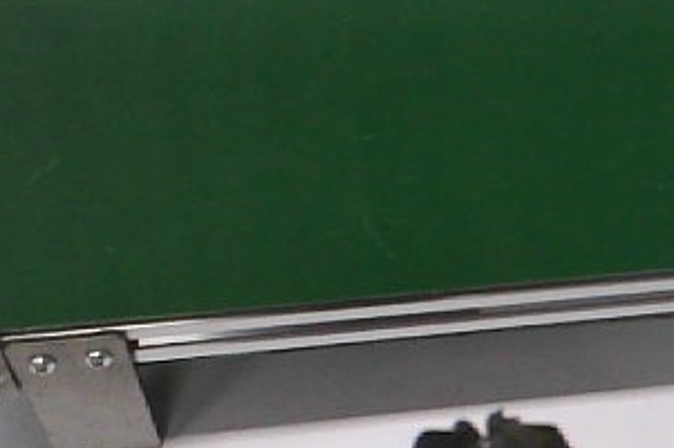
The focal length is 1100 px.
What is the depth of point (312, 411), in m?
0.388
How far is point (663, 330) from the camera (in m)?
0.419
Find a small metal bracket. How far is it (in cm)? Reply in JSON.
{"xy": [79, 381], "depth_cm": 33.5}
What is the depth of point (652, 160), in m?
0.373
